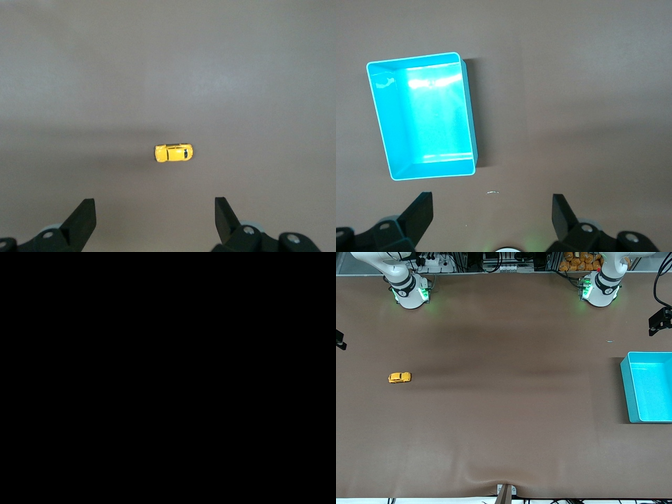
The car at (173, 153) lies roughly 38.7 cm from the fingertips.
